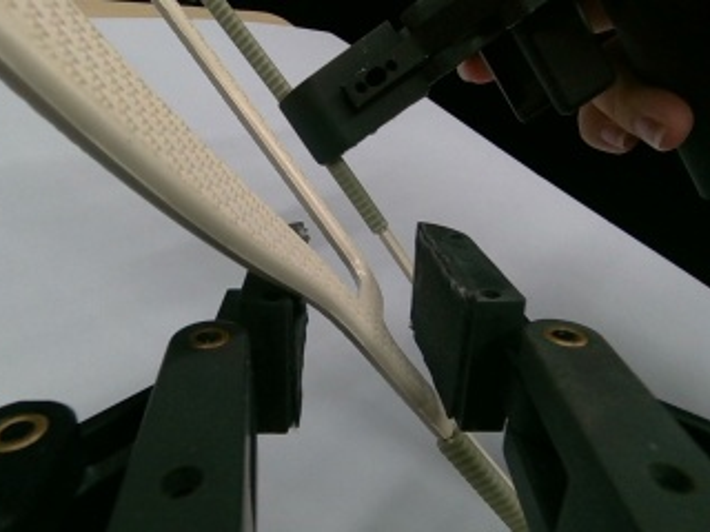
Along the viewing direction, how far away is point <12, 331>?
roughly 173 mm
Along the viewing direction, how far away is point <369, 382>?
roughly 221 mm
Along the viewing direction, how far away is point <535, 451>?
roughly 74 mm
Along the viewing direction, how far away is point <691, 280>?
roughly 431 mm
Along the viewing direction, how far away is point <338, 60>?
roughly 139 mm
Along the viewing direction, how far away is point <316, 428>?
roughly 194 mm
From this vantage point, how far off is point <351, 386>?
roughly 215 mm
